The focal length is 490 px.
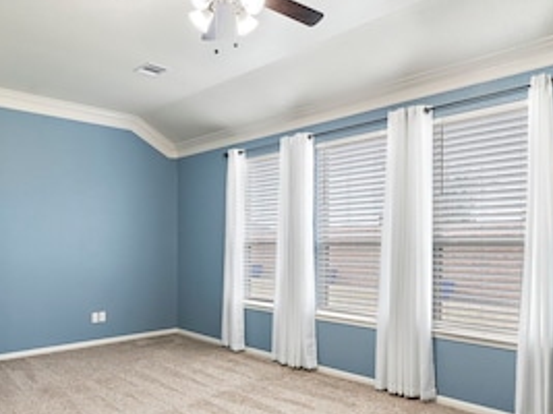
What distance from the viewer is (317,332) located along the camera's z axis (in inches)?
190

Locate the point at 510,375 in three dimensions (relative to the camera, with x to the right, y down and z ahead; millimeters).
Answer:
(1646, 1219, 3505)

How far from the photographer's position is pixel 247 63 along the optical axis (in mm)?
4367

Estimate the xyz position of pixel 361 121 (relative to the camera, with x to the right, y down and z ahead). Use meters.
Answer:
(0.76, -0.77, 4.67)

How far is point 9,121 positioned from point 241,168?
2512 mm

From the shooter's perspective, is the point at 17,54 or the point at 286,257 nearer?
the point at 17,54

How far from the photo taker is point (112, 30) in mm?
3658

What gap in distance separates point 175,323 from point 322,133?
334cm

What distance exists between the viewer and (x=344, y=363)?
458cm

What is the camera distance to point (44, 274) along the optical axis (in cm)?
524

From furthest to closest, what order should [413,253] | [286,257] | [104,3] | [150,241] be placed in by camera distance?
[150,241]
[286,257]
[413,253]
[104,3]

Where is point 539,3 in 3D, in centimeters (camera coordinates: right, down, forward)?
(155, -120, 313)

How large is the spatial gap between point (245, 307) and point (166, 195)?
1975 millimetres

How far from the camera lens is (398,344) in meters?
4.06

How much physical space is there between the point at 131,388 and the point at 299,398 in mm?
1452

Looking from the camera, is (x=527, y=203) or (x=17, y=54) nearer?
(x=527, y=203)

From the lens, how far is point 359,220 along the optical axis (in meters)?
4.68

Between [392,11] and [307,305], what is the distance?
107 inches

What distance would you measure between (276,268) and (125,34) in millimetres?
2677

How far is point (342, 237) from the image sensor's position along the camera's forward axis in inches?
189

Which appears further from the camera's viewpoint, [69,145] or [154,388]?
[69,145]

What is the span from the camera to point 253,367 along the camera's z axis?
4.85m

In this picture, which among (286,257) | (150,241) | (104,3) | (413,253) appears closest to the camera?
(104,3)
